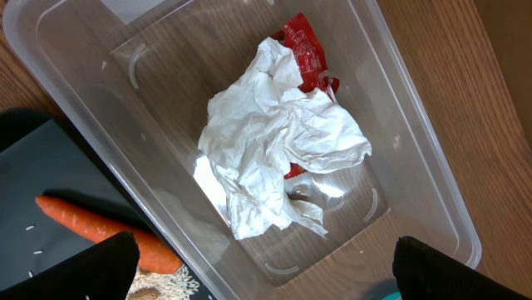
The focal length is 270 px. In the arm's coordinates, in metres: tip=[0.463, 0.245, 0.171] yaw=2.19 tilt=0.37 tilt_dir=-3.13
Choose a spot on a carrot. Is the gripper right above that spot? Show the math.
Carrot: pixel (95, 227)
Spot straight below the gripper: (231, 165)
Gap right in the image ≈ -0.116 m
Gap up in the image ≈ -0.054 m
Image right, in the arm's axes = (cos(yaw), sin(yaw)) = (cos(2.19), sin(2.19)) = (-0.580, 0.814)
Image up, in the arm's axes = (-sin(yaw), cos(yaw)) = (-0.814, -0.580)
Move = gap right × image right + gap up × image up = -0.116 × (-0.580, 0.814) + (-0.054) × (-0.814, -0.580) = (0.111, -0.063) m
New position = tip + move = (0.463, 0.245) + (0.111, -0.063) = (0.574, 0.182) m
Distance to move = √(0.111² + (-0.063)²) = 0.128 m
Lined up (within 0.02 m)? 0.128 ≥ 0.02, so no
